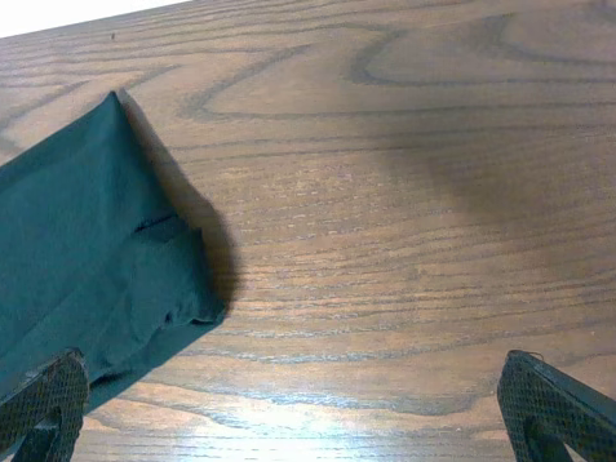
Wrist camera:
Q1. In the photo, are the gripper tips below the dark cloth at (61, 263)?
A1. yes

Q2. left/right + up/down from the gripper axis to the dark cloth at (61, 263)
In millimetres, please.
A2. left 180 mm, then down 87 mm

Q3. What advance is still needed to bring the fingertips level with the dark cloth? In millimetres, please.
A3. 210 mm

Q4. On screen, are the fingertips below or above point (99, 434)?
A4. above

